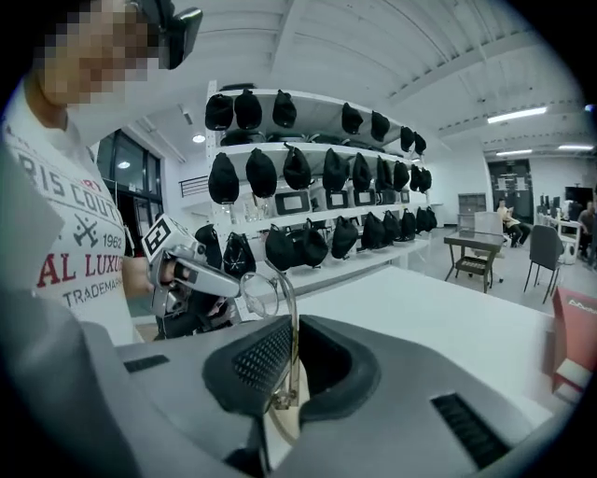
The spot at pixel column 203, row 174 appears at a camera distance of 422 cm.
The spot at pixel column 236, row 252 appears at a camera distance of 65 cm.
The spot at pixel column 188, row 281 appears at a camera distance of 17 cm.
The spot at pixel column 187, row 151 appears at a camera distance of 367 cm.
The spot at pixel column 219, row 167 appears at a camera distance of 52 cm.
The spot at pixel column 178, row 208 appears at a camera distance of 417 cm.
